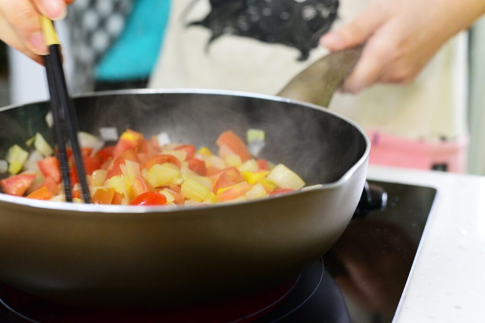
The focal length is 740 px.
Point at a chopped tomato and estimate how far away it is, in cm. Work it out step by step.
Position in the image: (233, 192)
Edges: (213, 200), (251, 185)
Apparent size = √((251 - 213)² + (200 - 185)²) = 41 px
True size ≈ 2.9 cm
Depth = focal length × true size / apparent size = 740 × 2.9 / 41 = 52.3 cm
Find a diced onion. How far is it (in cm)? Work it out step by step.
Position in the image: (285, 178)
Edges: (270, 171), (304, 185)
Apparent size = √((304 - 270)² + (185 - 171)²) = 37 px
True size ≈ 2.9 cm
Depth = focal length × true size / apparent size = 740 × 2.9 / 37 = 58.0 cm
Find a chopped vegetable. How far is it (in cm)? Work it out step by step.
Position in the image: (149, 199)
Edges: (131, 201), (166, 198)
Apparent size = √((166 - 131)² + (201 - 198)²) = 35 px
True size ≈ 2.3 cm
Depth = focal length × true size / apparent size = 740 × 2.3 / 35 = 48.6 cm
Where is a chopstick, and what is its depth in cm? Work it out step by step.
Position in the image: (62, 113)
Edges: (45, 17), (84, 202)
Apparent size = √((84 - 45)² + (202 - 17)²) = 189 px
True size ≈ 12.2 cm
Depth = focal length × true size / apparent size = 740 × 12.2 / 189 = 47.8 cm
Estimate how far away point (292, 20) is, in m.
0.765
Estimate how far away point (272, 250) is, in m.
0.415
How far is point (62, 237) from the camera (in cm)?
39.2
